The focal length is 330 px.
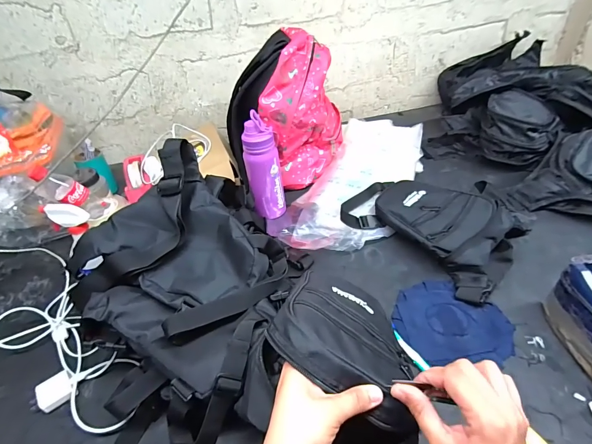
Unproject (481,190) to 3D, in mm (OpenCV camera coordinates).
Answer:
(443, -76, 799)

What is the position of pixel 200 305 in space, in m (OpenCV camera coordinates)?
(-0.129, 0.113, 0.451)

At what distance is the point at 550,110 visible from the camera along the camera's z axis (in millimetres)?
919

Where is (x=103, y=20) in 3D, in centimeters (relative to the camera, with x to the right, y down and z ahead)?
(-54.4, -57.2, 94.7)

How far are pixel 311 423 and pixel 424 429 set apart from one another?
0.310ft

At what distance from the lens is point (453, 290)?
59.2cm

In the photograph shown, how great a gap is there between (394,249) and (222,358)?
0.440m

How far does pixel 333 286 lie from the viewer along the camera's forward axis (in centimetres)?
45.8

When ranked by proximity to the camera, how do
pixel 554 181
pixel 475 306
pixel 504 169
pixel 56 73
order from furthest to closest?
pixel 56 73, pixel 504 169, pixel 554 181, pixel 475 306

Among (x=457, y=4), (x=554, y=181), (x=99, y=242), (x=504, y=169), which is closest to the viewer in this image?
(x=99, y=242)

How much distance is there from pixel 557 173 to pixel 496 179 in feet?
0.473

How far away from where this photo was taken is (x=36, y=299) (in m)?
0.686

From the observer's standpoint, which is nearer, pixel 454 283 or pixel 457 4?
pixel 454 283

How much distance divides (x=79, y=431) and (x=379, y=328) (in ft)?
1.434

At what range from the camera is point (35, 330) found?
0.598 meters

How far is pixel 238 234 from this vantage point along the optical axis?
502 millimetres

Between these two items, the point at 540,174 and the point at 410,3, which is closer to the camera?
the point at 540,174

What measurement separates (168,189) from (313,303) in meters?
0.304

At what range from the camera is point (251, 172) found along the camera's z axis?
2.489 ft

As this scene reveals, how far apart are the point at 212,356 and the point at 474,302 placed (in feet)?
1.437

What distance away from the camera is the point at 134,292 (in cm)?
49.8

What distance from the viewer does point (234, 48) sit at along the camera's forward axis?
105.7 centimetres

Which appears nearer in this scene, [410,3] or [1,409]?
[1,409]
